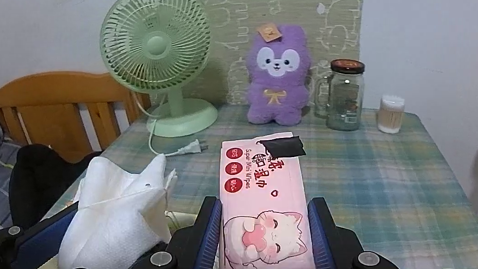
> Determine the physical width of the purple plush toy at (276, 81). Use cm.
13 centimetres
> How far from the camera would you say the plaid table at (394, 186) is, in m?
0.42 metres
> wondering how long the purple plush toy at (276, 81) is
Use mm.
221 millimetres
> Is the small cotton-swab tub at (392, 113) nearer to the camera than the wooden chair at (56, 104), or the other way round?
the small cotton-swab tub
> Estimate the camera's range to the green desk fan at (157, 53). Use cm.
46 centimetres
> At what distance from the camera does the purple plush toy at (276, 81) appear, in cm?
58 centimetres
